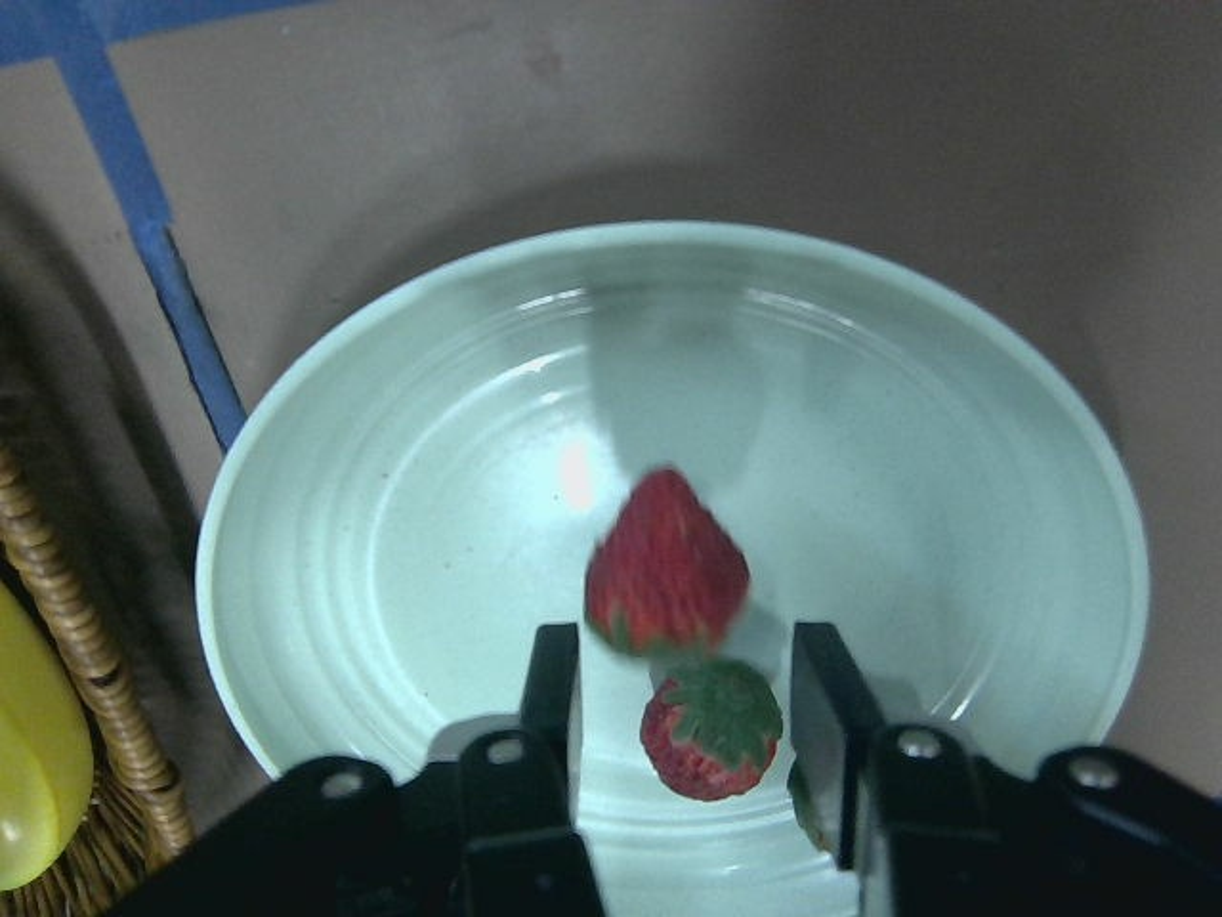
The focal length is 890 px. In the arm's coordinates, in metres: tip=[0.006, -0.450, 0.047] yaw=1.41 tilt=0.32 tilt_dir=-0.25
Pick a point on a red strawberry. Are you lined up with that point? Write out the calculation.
Red strawberry: at (669, 577)
Spot straight below the gripper: (689, 623)
Gap right in the picture ≈ -0.004 m
Gap up in the picture ≈ 0.007 m
Picture right, in the arm's axes = (cos(yaw), sin(yaw)) = (cos(1.41), sin(1.41)) = (0.160, 0.987)
Picture up, in the arm's axes = (-sin(yaw), cos(yaw)) = (-0.987, 0.160)
Move = gap right × picture right + gap up × picture up = -0.004 × (0.160, 0.987) + 0.007 × (-0.987, 0.160) = (-0.008, -0.003) m
Goal = tip + move = (0.006, -0.450) + (-0.008, -0.003) = (-0.002, -0.453) m
Distance to move = √((-0.008)² + (-0.003)²) = 0.009 m
Lined up (within 0.02 m)? 0.009 < 0.02, so yes
